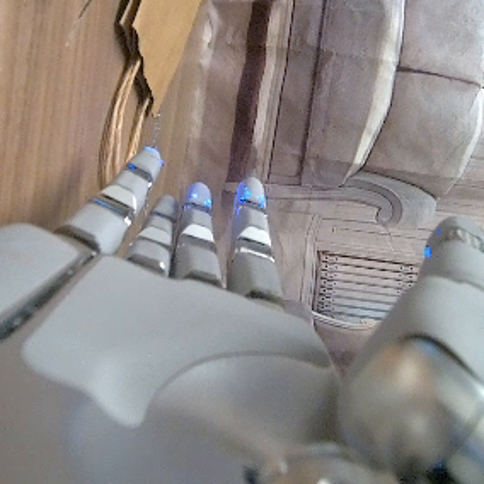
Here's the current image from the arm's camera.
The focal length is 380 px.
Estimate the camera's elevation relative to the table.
0.080 metres
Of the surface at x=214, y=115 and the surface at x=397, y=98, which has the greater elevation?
the surface at x=397, y=98
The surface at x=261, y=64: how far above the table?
0.097 metres
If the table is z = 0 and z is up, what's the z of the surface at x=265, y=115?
0.116 metres
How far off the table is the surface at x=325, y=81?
0.196 metres
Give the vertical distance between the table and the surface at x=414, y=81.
0.326 metres
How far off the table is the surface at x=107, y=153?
0.000 metres
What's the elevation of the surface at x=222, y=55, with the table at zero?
0.035 metres
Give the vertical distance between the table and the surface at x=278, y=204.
0.161 metres
